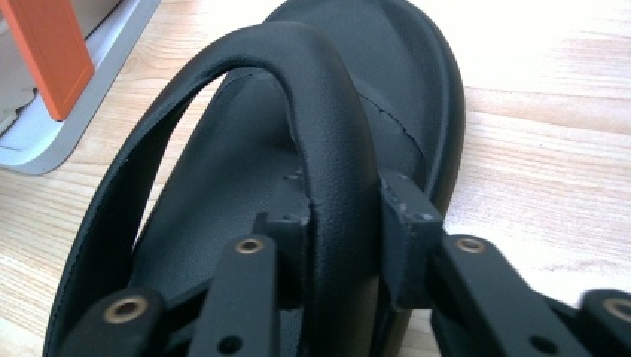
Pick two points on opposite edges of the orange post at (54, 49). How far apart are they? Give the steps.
Actual size ~ 3.1 cm
Edge pixels: (27, 62), (82, 36)
Apparent size = sqrt((82 - 27)**2 + (62 - 36)**2) = 61 px
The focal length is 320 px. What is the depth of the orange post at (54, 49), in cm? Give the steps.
Distance = focal length * actual size / apparent size = 320 * 3.1 / 61 = 16.3 cm
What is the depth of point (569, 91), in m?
0.14
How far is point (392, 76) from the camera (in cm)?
14.0
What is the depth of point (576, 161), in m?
0.13
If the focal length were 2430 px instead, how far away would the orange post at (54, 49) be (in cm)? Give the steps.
Distance = focal length * actual size / apparent size = 2430 * 3.1 / 61 = 123.5 cm
